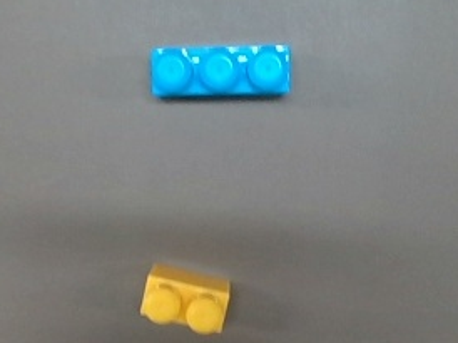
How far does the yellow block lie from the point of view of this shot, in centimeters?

48.1

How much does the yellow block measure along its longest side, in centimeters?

6.1

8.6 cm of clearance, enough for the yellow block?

yes

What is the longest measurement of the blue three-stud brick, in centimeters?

9.1

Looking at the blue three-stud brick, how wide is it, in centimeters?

3.2

